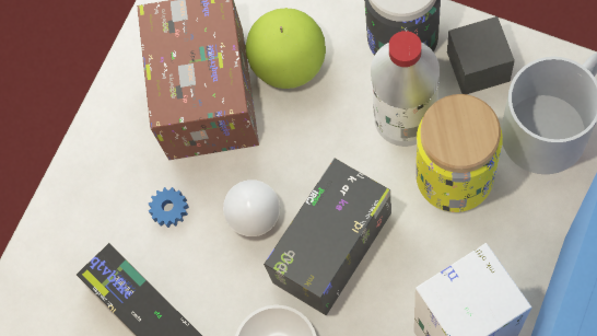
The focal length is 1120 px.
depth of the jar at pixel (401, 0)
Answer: Approximately 42.8 inches.
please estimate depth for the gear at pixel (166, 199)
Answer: Approximately 45.5 inches.
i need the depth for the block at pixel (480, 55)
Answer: Approximately 44.6 inches.
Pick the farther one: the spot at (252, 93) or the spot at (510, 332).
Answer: The spot at (252, 93).
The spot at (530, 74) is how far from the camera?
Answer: Approximately 43.6 inches.
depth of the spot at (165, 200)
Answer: Approximately 45.5 inches.
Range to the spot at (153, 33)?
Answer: Approximately 44.5 inches.
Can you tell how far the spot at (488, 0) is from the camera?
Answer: Approximately 88.9 inches.
